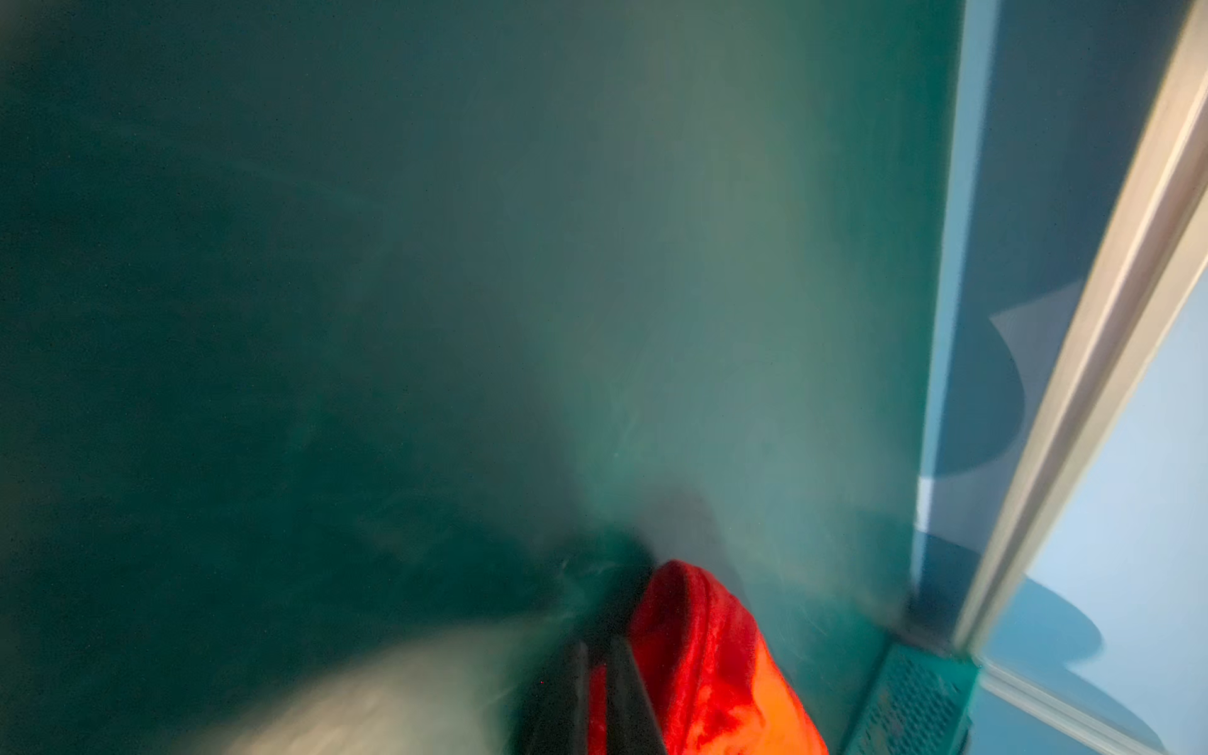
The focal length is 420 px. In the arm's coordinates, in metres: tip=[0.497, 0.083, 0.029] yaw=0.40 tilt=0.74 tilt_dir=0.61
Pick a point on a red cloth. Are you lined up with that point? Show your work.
Red cloth: at (727, 706)
Where the gripper would land if it went straight down: (557, 596)
Offset right in the picture ≈ 0.026 m
Offset up in the picture ≈ -0.024 m
Picture right, in the arm's axes = (cos(yaw), sin(yaw)) = (cos(0.40), sin(0.40)) = (0.921, 0.389)
Picture up, in the arm's axes = (-sin(yaw), cos(yaw)) = (-0.389, 0.921)
Move = offset right · picture right + offset up · picture up = 0.026 · (0.921, 0.389) + (-0.024) · (-0.389, 0.921) = (0.033, -0.012) m
New position = tip + move = (0.497, 0.083) + (0.033, -0.012) = (0.530, 0.071) m
Length of the move = √(0.033² + (-0.012)²) = 0.035 m
Lined up (within 0.02 m)? 0.035 ≥ 0.02, so no
